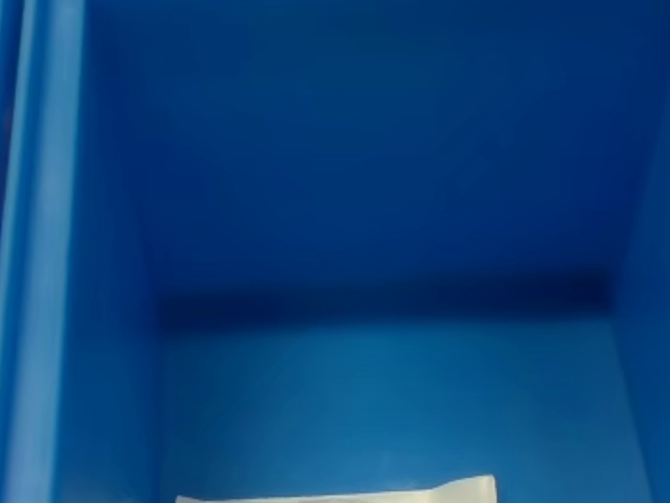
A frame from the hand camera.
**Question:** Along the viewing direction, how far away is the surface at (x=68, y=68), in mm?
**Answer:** About 231mm.

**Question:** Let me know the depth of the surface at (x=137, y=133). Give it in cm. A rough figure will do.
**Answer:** About 28cm.

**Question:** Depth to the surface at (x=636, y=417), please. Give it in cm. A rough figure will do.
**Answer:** About 31cm.

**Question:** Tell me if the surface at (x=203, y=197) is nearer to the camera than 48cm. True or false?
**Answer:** True.

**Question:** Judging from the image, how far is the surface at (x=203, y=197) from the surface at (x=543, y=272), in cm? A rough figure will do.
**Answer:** About 10cm.

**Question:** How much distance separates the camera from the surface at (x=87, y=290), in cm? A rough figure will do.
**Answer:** About 22cm.

